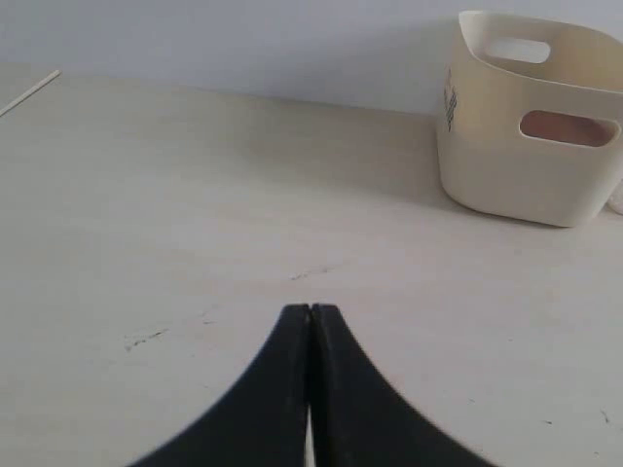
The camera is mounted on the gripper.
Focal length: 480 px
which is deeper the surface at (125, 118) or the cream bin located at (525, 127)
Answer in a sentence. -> From the camera's viewpoint, the farther of the surface at (125, 118) and the cream bin located at (525, 127) is the surface at (125, 118).
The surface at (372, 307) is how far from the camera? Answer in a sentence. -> The surface at (372, 307) sits 363 mm from the camera.
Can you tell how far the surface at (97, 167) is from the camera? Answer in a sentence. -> Along the camera's viewing axis, the surface at (97, 167) is 490 mm out.
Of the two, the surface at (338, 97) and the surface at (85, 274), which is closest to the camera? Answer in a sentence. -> Weighing the surface at (338, 97) against the surface at (85, 274) for camera distance, the nearer is the surface at (85, 274).
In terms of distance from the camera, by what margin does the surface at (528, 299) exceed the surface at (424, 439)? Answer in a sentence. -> The range offset of the surface at (528, 299) beyond the surface at (424, 439) is 322 mm.
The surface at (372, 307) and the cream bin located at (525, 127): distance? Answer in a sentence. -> The vector from the surface at (372, 307) to the cream bin located at (525, 127) has a length of 219 mm.
